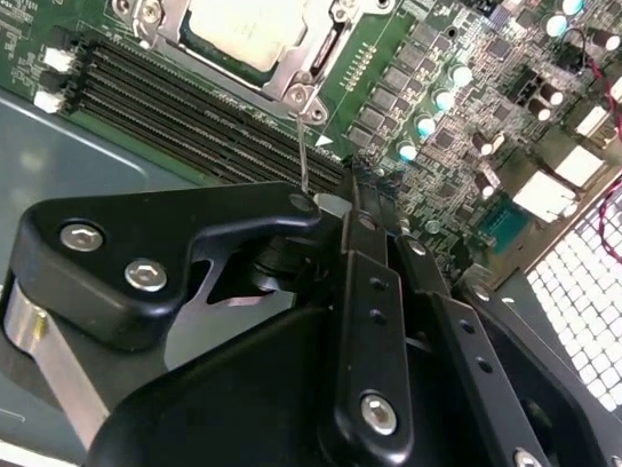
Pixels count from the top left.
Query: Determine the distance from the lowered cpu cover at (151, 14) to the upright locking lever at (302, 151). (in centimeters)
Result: About 9 cm.
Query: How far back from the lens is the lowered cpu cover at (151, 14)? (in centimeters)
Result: About 19 cm.
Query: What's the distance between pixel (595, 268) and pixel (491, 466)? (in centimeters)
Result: About 14 cm.
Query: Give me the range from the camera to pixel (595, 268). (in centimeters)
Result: About 17 cm.
